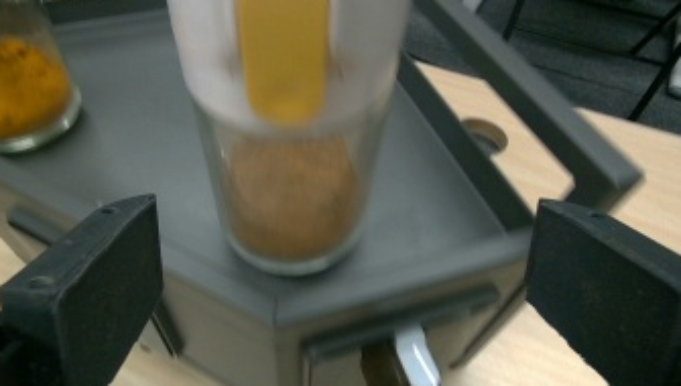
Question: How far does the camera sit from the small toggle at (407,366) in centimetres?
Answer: ~16.5 cm

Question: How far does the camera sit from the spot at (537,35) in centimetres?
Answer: ~203.0 cm

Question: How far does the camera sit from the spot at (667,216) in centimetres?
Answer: ~36.7 cm

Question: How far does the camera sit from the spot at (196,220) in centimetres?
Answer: ~18.8 cm

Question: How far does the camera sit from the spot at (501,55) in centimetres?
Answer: ~18.5 cm

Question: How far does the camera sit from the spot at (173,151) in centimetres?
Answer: ~21.1 cm

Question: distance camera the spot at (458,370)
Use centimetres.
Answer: ~28.0 cm

